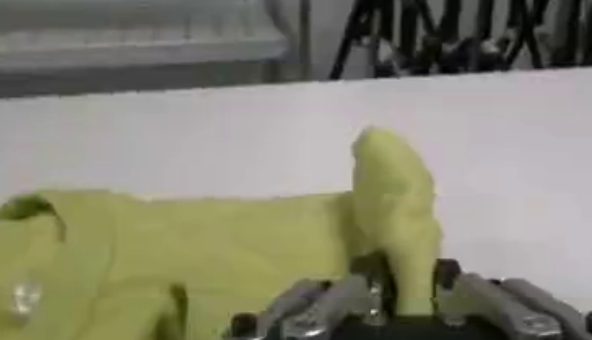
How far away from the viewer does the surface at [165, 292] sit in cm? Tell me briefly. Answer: Maybe 25.1 centimeters.
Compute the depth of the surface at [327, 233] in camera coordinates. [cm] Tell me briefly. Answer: About 30.5 centimeters from the camera.
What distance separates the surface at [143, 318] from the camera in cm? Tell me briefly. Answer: I'd estimate 23.5 centimeters.
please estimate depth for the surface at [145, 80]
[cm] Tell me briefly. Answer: 133.9 centimeters.
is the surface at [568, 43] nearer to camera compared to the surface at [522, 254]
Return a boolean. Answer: false
